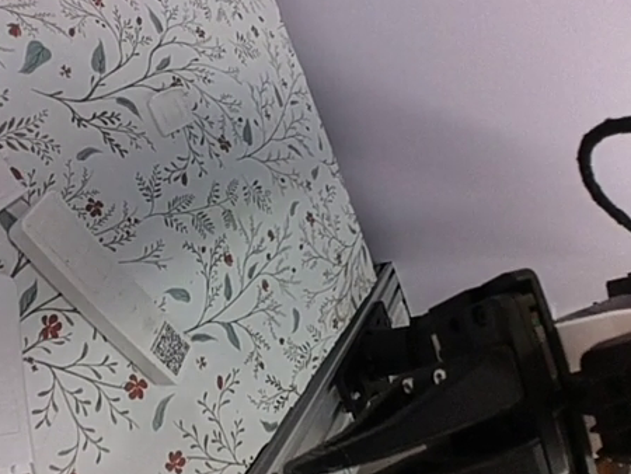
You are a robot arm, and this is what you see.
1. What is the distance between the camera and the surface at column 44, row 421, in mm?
About 223 mm from the camera.
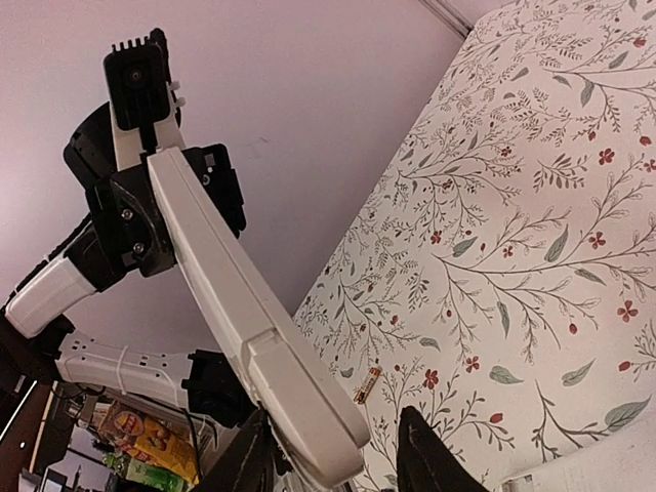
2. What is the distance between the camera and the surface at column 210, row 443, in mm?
About 662 mm from the camera.
